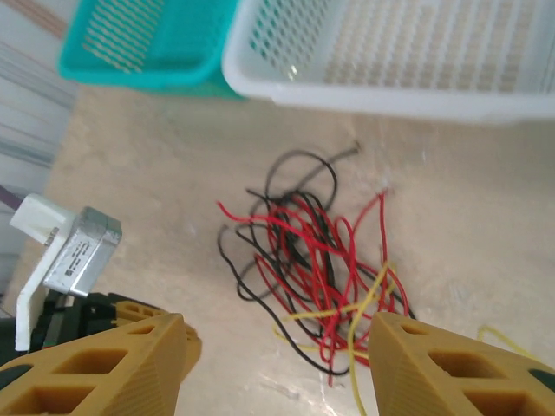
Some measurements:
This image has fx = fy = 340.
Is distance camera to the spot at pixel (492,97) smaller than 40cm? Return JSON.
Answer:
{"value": true}
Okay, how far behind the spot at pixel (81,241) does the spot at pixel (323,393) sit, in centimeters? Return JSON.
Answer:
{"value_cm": 11.8}
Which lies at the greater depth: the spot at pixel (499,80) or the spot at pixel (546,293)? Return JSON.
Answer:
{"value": "spot at pixel (499,80)"}
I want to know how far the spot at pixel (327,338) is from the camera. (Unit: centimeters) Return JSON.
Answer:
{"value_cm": 30.4}
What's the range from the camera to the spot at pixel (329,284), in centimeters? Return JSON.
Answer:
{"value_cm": 31.0}
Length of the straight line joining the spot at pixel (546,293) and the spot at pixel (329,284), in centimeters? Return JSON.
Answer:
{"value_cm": 16.1}
